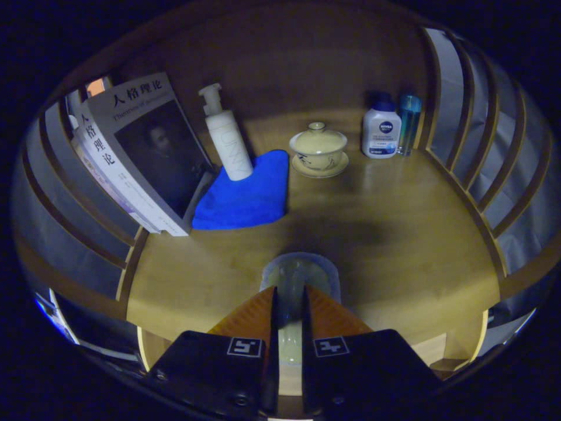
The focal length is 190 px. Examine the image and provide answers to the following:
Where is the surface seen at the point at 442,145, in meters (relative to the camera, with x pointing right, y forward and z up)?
(0.275, 0.210, 0.132)

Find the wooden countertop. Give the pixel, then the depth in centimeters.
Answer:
(398, 245), 17.9 centimeters

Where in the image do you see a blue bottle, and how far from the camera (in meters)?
[409, 123], 0.227 meters

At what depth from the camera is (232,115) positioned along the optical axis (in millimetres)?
233

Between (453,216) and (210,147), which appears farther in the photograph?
(210,147)

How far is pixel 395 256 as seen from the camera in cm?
17.1

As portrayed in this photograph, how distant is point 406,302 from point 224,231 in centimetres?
24.0

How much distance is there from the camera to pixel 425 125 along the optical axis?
231 mm

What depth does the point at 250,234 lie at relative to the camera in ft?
0.764

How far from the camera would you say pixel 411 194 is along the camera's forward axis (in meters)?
0.223

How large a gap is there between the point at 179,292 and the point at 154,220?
0.400 feet

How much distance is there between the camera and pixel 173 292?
0.191 metres

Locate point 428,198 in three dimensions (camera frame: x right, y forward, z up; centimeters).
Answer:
(21.3, 21.0, 2.1)

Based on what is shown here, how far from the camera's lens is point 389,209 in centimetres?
21.6

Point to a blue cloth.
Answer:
[249, 196]

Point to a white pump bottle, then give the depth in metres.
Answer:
[226,137], 0.243 metres

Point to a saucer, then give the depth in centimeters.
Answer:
[319,174], 26.7 centimeters

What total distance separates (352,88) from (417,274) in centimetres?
29.9

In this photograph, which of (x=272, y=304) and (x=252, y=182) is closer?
(x=272, y=304)

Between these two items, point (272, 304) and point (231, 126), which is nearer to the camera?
point (272, 304)

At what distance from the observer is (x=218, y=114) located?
0.217 m

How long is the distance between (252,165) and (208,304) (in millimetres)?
250
